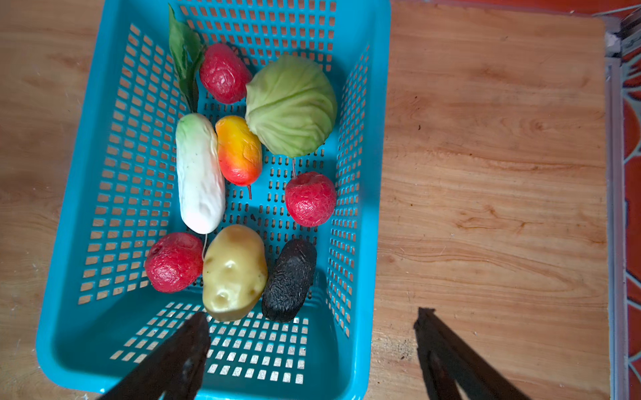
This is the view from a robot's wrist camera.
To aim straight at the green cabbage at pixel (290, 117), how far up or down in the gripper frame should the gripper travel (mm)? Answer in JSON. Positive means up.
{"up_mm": 51}

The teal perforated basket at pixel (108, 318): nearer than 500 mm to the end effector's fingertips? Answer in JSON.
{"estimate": true}

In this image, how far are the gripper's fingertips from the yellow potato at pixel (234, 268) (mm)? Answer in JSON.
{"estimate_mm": 158}

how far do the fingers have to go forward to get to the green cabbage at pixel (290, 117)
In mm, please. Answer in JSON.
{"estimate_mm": 164}

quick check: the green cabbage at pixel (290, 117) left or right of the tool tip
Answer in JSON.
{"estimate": "left"}

